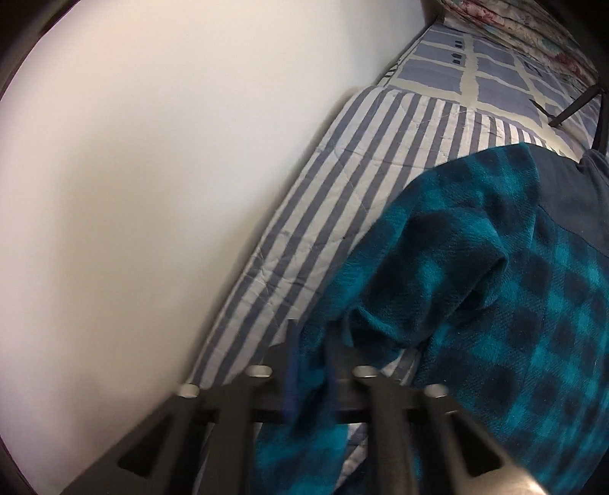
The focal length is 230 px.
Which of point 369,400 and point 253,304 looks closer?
point 369,400

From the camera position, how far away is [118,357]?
16.7cm

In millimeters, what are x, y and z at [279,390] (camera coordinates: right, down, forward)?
(-8, 44, 69)

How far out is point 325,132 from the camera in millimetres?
269

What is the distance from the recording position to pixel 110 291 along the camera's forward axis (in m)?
0.147

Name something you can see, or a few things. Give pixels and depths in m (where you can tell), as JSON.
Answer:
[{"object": "fleece garment", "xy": [475, 286]}, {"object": "patterned pillow", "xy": [533, 23]}, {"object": "quilt", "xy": [342, 182], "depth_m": 0.225}]

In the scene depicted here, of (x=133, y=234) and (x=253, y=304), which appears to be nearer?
(x=133, y=234)

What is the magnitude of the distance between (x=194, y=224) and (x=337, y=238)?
13.1cm

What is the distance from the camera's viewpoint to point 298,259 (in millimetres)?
211

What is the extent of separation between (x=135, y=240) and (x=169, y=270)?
0.048 m

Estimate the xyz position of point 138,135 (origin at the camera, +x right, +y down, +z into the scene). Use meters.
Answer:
(-0.119, -0.088, 0.119)

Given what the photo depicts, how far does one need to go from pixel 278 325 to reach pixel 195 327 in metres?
0.106

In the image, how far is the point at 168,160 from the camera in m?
0.149

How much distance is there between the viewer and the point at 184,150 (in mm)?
155

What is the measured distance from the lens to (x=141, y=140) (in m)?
0.123

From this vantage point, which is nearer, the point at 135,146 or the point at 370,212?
the point at 135,146

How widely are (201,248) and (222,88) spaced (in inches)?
5.96

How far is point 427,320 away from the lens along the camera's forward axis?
0.400ft
